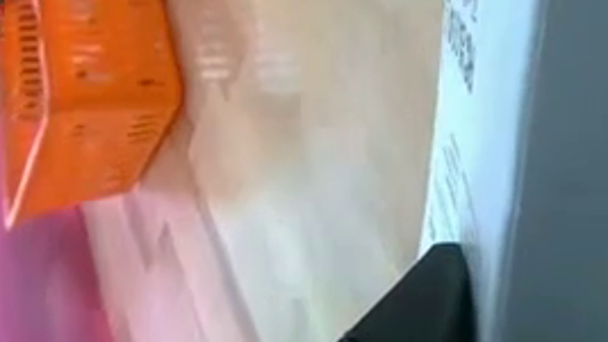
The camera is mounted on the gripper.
As the crow flies, the surface at column 3, row 46 to the surface at column 67, row 53 is 12.4 cm.
Of the two, the surface at column 67, row 53 and the surface at column 144, row 206, the one nearest the camera is the surface at column 67, row 53.
The scene depth at the surface at column 190, row 62 is 32.7 cm.
The distance between the lens and the surface at column 3, row 46 is 41.8 cm.
